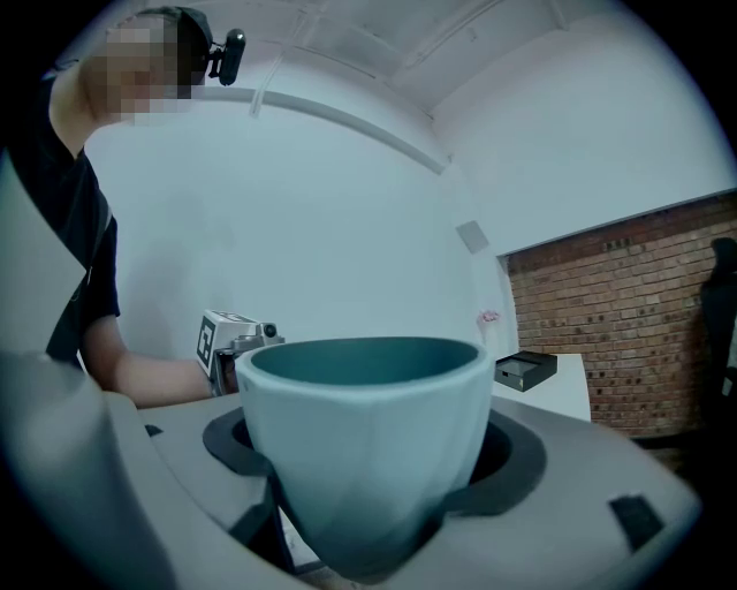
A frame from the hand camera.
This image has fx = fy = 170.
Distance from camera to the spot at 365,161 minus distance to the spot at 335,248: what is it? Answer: about 13.6 cm
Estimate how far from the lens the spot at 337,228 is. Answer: about 62.3 cm
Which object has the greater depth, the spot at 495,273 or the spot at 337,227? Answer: the spot at 495,273
